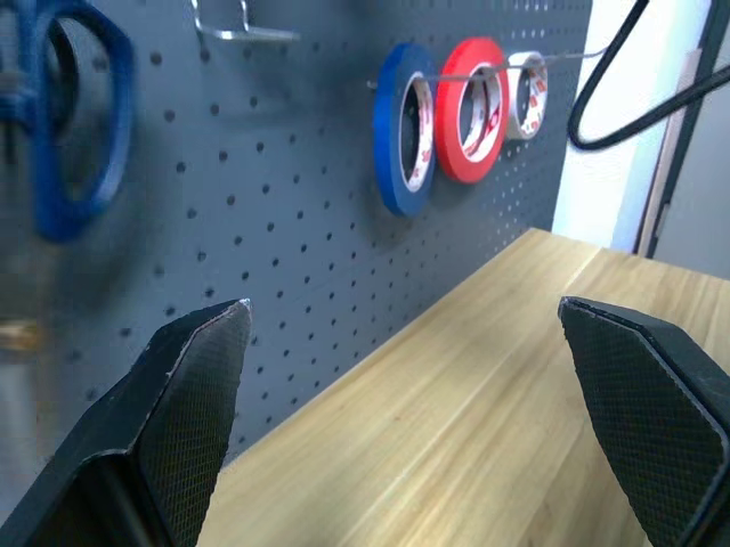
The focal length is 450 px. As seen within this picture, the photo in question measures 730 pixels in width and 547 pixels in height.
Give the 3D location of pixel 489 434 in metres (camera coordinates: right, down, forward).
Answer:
(0.091, 0.114, 0.323)

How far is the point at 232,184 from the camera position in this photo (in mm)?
251

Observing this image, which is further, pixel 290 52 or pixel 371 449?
pixel 371 449

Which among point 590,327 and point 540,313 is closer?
point 590,327

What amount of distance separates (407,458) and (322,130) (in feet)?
0.74

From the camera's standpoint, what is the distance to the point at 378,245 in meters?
0.39

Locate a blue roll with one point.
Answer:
[405, 128]

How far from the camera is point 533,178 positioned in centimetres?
60.9

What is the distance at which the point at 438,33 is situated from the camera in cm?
35.5

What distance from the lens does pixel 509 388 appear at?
362 mm

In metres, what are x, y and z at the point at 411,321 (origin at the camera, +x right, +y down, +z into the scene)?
(0.047, 0.044, 0.445)

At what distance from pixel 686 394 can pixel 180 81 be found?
225 mm

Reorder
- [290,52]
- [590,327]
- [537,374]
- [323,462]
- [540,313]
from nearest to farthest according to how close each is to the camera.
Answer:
[590,327] → [290,52] → [323,462] → [537,374] → [540,313]

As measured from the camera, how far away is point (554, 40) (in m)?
0.52

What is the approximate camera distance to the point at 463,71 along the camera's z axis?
36.2cm

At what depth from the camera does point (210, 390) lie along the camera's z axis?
78mm

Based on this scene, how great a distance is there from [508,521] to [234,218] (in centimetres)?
24.3

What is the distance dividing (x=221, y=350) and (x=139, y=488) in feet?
0.10
